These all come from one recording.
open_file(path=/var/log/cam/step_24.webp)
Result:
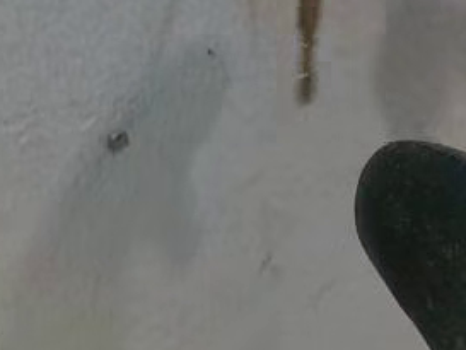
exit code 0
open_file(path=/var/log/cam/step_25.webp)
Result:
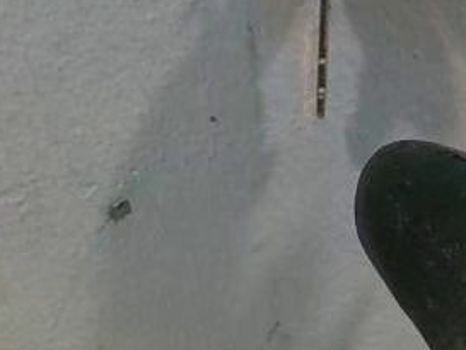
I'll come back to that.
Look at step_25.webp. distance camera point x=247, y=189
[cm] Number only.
22.4

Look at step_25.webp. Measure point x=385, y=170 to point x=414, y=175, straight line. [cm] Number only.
0.7

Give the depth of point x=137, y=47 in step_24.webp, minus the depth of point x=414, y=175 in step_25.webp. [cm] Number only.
10.8

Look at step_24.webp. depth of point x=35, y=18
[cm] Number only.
18.9

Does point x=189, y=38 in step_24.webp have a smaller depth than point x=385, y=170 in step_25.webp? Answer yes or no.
No.

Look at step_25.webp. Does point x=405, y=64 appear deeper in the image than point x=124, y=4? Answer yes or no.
Yes.

